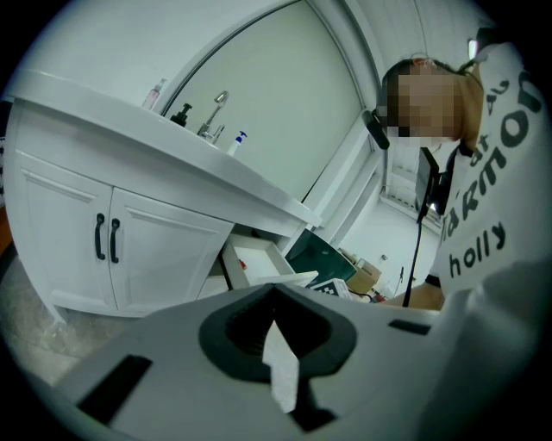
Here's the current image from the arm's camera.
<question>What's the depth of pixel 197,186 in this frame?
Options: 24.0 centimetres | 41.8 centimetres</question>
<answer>24.0 centimetres</answer>
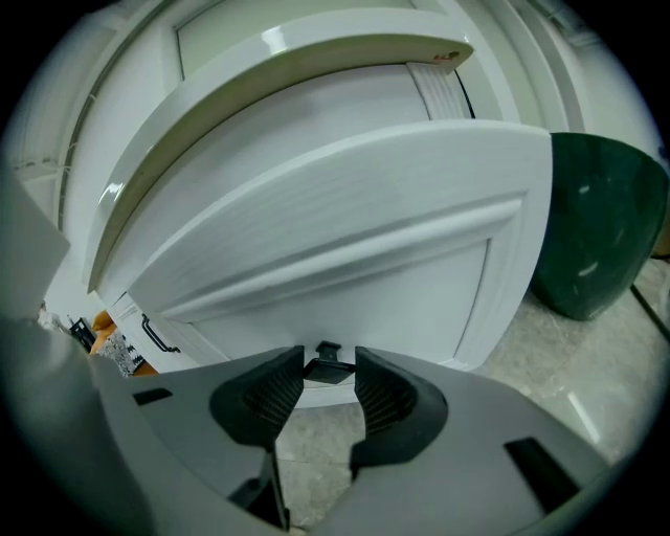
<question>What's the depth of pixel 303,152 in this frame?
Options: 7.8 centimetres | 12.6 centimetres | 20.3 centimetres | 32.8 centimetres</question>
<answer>12.6 centimetres</answer>
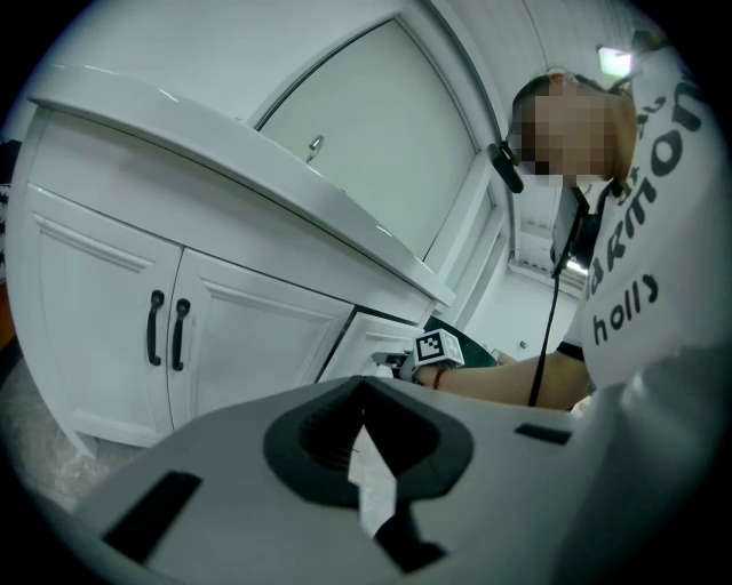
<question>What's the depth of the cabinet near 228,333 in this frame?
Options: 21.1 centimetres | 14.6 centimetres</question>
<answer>21.1 centimetres</answer>
